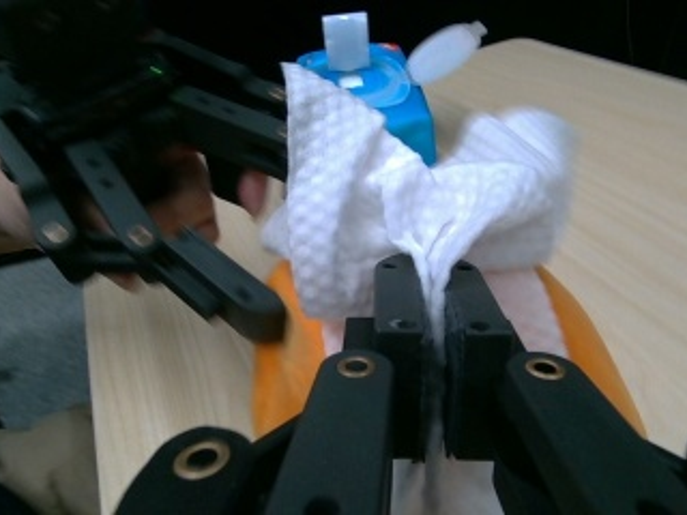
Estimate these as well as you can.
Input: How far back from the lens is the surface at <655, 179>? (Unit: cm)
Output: 34.4 cm
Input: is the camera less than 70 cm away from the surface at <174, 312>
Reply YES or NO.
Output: YES
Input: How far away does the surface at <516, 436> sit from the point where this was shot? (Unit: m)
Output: 0.066 m
